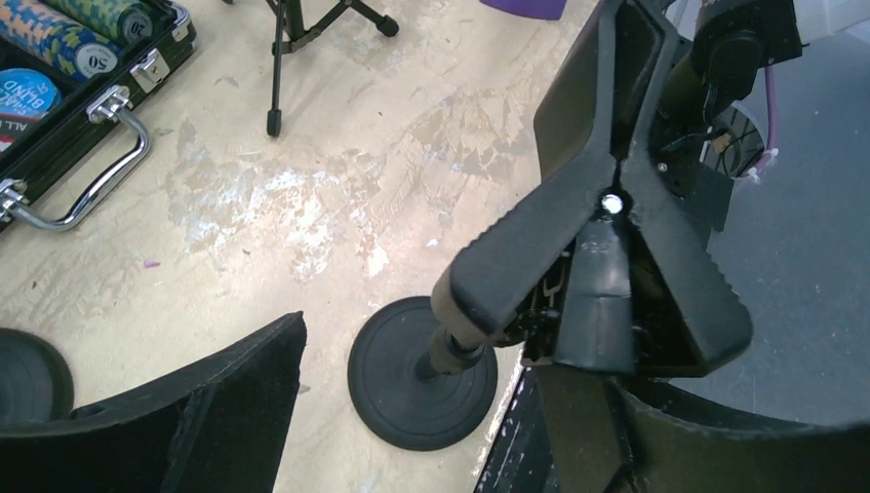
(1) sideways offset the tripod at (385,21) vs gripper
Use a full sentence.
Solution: To be in line with the tripod at (385,21), the fingertips should slide 4.4 cm to the left.
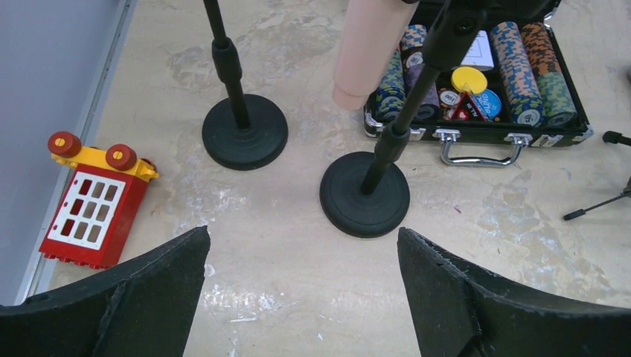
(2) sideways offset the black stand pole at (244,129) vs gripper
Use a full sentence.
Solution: To be in line with the black stand pole at (244,129), the fingertips should slide 8.7 cm to the left.
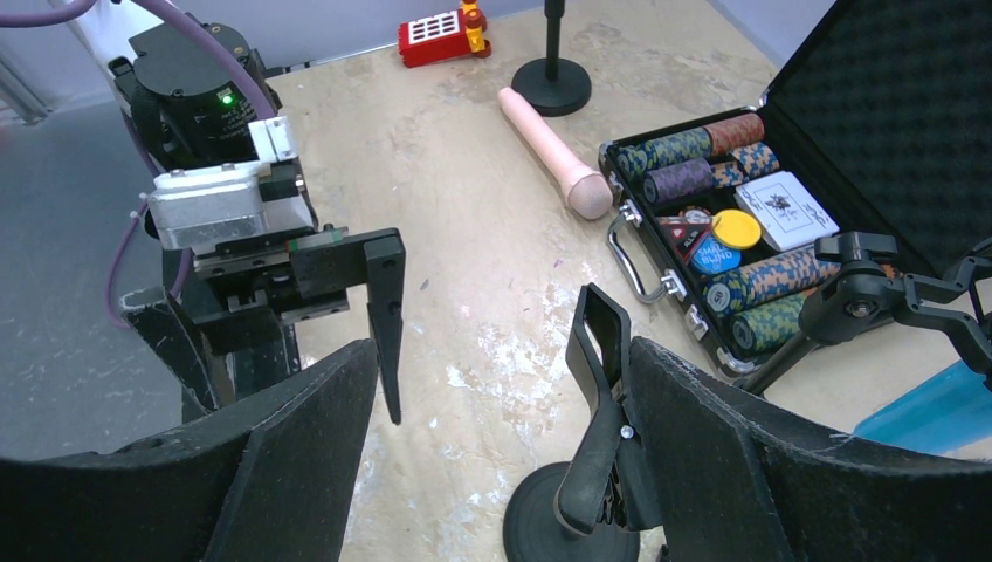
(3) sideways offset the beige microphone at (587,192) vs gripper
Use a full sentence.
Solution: To be in line with the beige microphone at (587,192), the fingertips should slide 9.1 cm to the right.
